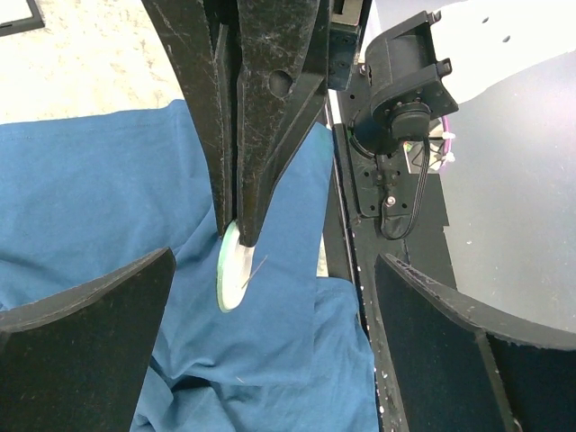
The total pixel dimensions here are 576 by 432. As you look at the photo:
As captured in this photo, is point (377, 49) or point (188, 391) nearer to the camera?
point (188, 391)

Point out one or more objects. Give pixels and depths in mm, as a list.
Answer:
- brooch [232,270]: 145 mm

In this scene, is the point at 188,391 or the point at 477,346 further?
the point at 188,391

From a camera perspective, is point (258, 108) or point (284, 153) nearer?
point (258, 108)

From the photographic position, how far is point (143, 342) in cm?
12.0

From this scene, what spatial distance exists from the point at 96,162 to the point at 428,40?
1.075 feet

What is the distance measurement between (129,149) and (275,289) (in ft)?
0.685

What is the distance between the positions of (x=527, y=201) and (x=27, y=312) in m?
0.520

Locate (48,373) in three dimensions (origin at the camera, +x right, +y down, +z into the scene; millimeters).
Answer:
(-50, 32, 73)

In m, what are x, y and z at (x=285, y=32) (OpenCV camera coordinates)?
(0.000, -0.048, 0.090)

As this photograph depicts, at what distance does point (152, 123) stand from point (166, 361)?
0.246 metres

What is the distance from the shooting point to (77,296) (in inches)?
3.62

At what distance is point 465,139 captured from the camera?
0.451 metres

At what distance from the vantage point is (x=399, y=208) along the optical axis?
39.6 cm

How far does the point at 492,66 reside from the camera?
0.263 m

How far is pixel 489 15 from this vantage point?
10.01 inches

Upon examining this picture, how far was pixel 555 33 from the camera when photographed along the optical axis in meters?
0.237

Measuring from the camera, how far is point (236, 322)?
0.315 m
